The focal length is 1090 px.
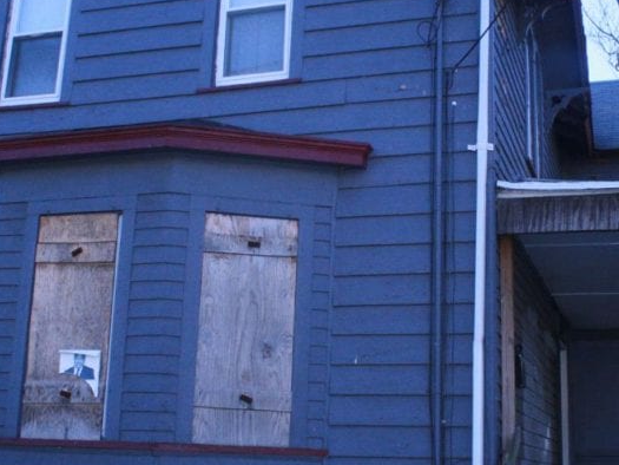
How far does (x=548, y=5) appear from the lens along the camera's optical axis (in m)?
10.7

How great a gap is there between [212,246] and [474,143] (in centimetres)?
223

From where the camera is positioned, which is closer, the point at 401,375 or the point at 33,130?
the point at 401,375

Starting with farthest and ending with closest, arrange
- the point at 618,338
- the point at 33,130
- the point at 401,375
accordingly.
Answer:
the point at 618,338
the point at 33,130
the point at 401,375

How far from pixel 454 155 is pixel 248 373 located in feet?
7.75

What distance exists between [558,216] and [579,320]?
527 centimetres

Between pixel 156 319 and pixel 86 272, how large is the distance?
2.66 ft

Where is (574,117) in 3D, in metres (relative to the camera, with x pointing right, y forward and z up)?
(3.69, 14.92, 1.60)

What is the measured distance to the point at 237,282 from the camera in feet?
28.3

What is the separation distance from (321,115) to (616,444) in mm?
6663

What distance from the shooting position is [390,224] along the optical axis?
28.4ft

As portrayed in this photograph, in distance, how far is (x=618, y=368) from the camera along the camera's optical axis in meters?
13.6

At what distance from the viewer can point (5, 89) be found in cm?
1053

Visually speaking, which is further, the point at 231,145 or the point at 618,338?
the point at 618,338

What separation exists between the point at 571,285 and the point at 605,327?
2.89m

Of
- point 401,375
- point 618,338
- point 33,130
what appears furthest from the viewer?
point 618,338

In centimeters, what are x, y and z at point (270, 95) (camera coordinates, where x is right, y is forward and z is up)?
(-33, 933, 118)

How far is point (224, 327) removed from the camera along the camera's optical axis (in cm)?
856

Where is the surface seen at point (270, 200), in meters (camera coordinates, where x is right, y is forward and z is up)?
(-0.31, 8.78, 0.26)

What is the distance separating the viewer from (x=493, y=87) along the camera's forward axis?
8.85m

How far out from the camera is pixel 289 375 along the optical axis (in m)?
8.49

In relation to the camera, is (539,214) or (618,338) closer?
(539,214)

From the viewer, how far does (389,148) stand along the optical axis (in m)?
8.82
